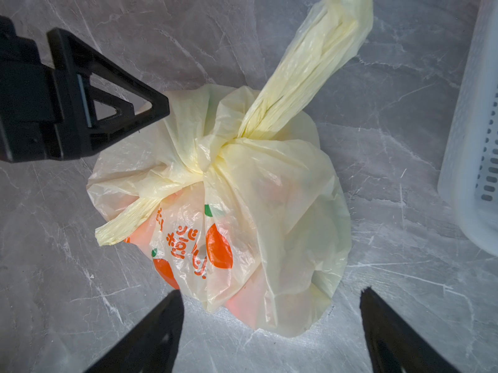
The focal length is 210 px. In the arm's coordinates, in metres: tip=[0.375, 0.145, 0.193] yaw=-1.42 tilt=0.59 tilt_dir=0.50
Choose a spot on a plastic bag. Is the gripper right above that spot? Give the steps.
Plastic bag: pixel (271, 210)
Where the gripper would land: (289, 259)
Gap right in the picture ≈ -0.013 m
Gap up in the picture ≈ 0.034 m
Picture right, in the arm's axes = (cos(yaw), sin(yaw)) = (cos(-1.42), sin(-1.42)) = (0.150, -0.989)
Picture up, in the arm's axes = (-sin(yaw), cos(yaw)) = (0.989, 0.150)
Move = gap right · picture right + gap up · picture up = -0.013 · (0.150, -0.989) + 0.034 · (0.989, 0.150) = (0.032, 0.018) m
Goal = tip + move = (0.375, 0.145) + (0.032, 0.018) = (0.407, 0.163) m
Length of the move = √(0.032² + 0.018²) = 0.037 m
Lined up (within 0.02 m)? 0.037 ≥ 0.02, so no
